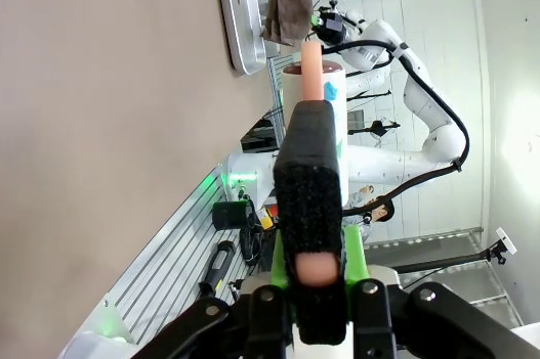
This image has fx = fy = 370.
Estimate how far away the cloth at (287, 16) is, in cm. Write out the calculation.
True span ≈ 11.1 cm
Endpoints: (268, 12), (310, 21)
Span in the image = sqrt((310 - 268)^2 + (21 - 12)^2) = 43 px
Depth = focal length * true span / span in the image = 370 * 11.1 / 43 = 95.5 cm
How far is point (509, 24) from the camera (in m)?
2.909
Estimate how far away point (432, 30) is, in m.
3.687
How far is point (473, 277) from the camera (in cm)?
389.6
